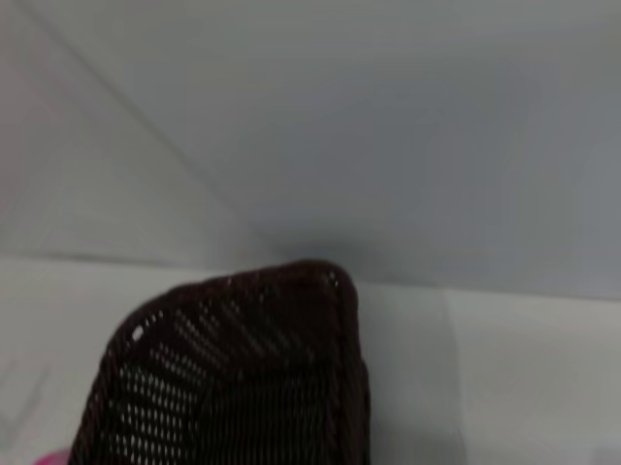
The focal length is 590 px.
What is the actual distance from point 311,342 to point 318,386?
0.116ft

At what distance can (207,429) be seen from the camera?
507 millimetres

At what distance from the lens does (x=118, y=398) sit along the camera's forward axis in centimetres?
47.2

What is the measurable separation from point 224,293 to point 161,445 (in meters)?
0.137

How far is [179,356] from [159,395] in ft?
0.115

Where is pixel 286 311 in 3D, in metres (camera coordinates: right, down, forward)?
(-0.025, 0.063, 0.477)

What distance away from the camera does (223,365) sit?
0.526m

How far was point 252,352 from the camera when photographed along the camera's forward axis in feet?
1.680

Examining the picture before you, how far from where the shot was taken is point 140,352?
0.492 meters

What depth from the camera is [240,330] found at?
0.501m

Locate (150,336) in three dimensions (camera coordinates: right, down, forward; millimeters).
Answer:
(-141, 87, 500)

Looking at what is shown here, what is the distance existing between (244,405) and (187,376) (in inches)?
2.29

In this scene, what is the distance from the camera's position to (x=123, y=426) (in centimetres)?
46.7

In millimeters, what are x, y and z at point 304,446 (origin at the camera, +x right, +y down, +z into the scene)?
(-10, 165, 457)

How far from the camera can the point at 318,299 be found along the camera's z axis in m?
0.453

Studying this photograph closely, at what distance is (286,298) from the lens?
1.535 feet
